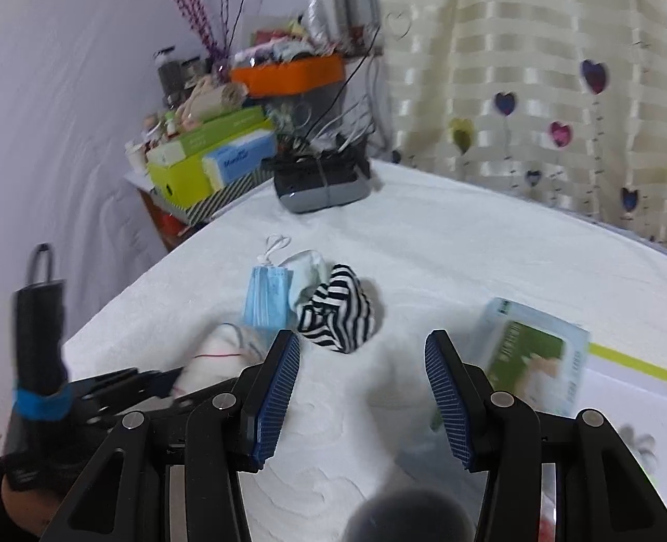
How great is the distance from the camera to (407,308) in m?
0.313

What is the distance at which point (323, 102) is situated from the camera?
2.498 feet

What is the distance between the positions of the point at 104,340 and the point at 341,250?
343 mm

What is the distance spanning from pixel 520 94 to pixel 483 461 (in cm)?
60.0

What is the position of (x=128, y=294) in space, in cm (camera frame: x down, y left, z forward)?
(3.7, 30.3, 40.2)

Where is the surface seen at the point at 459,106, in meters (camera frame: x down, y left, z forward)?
(-0.312, -0.235, 0.517)

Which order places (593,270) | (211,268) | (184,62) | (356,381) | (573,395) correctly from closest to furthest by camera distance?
(573,395) → (356,381) → (593,270) → (211,268) → (184,62)

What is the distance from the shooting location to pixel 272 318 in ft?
0.927

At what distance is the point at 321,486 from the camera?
0.199m

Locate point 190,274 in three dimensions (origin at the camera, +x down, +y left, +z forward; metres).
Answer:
(0.007, 0.198, 0.412)

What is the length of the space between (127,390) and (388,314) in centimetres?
24.4

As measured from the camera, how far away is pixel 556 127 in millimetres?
443

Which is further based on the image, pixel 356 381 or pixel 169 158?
pixel 169 158

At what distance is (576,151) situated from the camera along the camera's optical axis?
45.1 centimetres

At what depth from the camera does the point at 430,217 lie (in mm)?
418

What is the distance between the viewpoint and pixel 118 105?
81.5 cm

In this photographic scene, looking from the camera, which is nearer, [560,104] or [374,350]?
[374,350]

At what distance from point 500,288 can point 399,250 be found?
0.129 meters

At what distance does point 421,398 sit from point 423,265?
0.162 meters

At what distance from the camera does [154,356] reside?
12.32 inches

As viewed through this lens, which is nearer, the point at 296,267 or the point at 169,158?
the point at 296,267

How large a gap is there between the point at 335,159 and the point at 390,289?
0.234 meters

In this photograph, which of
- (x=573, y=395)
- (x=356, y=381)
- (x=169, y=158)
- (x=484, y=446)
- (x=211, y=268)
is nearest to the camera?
(x=484, y=446)
